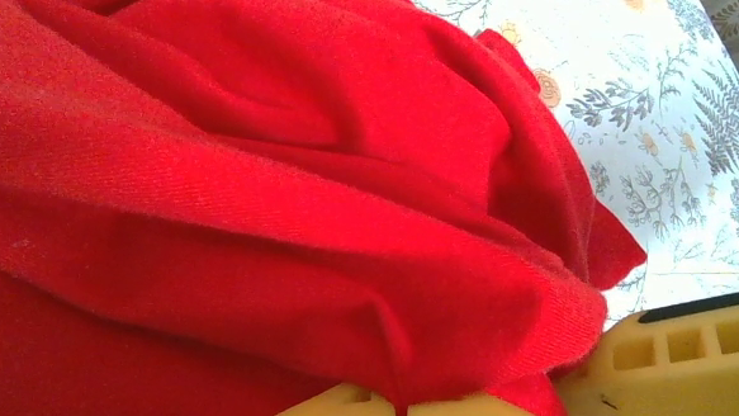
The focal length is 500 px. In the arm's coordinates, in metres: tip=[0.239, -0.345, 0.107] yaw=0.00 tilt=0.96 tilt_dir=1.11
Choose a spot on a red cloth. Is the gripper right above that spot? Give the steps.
Red cloth: at (269, 187)
Where the gripper would land: (400, 394)
Offset right in the picture: about -0.030 m
Offset up in the picture: about 0.033 m
Picture right, in the arm's axes = (cos(yaw), sin(yaw)) = (cos(0.00), sin(0.00)) = (1.000, 0.000)
Picture up, in the arm's axes = (-sin(yaw), cos(yaw)) = (0.000, 1.000)
Move = offset right * picture right + offset up * picture up = -0.030 * (1.000, 0.000) + 0.033 * (0.000, 1.000) = (-0.030, 0.033) m
Target = tip + move = (0.239, -0.345) + (-0.030, 0.033) = (0.209, -0.312) m
Distance to move = sqrt((-0.030)^2 + 0.033^2) = 0.045 m
Lined up (within 0.02 m)? 0.045 >= 0.02, so no
